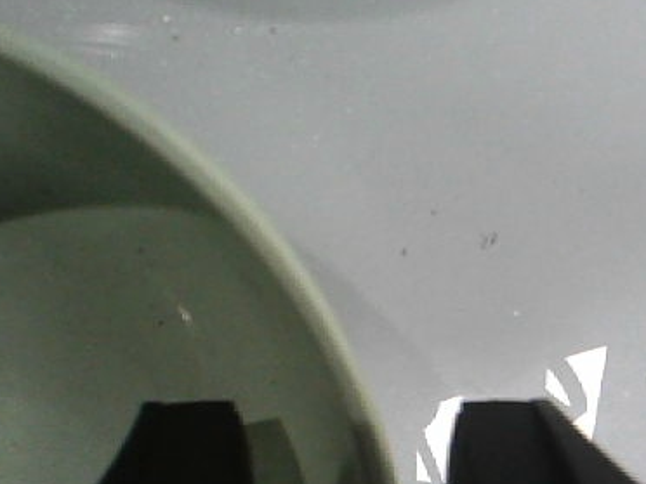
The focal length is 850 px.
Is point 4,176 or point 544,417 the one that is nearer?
point 544,417

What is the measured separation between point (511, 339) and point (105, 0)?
91mm

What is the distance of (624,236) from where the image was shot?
14.7 cm

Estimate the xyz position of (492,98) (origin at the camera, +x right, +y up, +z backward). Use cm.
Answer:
(2.8, 2.4, -14.4)

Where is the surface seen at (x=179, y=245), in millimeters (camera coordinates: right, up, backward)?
(-25, -1, -146)

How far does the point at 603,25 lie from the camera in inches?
5.55

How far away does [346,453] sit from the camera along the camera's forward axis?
14.5cm

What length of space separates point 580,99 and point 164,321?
0.264 ft

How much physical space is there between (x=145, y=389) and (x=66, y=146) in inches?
1.76

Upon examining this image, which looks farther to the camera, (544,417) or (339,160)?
(339,160)

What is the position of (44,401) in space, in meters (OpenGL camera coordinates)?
(-0.050, -0.028, -0.153)

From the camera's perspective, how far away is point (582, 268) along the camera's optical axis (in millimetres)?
148

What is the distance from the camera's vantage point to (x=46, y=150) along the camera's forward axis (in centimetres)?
13.7

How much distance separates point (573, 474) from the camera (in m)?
0.092

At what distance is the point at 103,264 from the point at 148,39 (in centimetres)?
3.9

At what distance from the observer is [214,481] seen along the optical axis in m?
0.095

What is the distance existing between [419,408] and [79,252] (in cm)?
6.6

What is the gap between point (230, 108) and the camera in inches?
5.74

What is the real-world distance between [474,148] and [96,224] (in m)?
0.066

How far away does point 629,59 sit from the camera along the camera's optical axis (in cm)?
14.2
